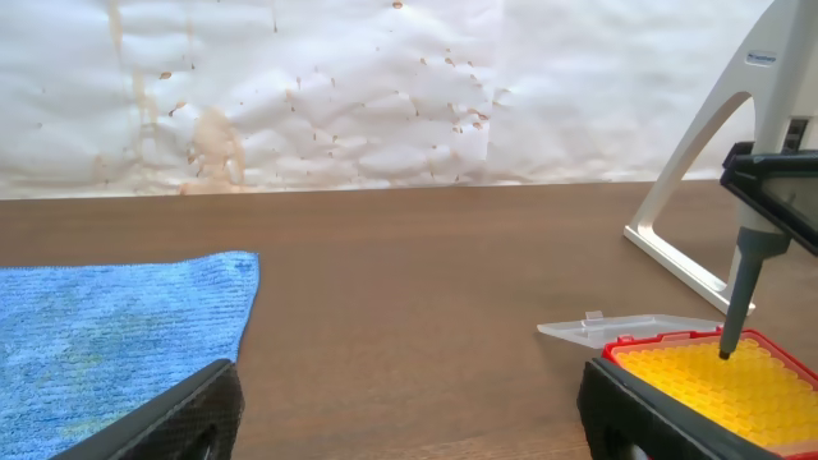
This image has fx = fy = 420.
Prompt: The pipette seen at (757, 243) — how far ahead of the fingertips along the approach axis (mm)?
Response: 114

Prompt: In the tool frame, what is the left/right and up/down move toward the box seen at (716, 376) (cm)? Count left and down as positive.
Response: [-19.1, 12.2]

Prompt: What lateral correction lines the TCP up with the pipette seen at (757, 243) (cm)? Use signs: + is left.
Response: -16.5

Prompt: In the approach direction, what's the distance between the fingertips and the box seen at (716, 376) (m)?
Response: 0.132

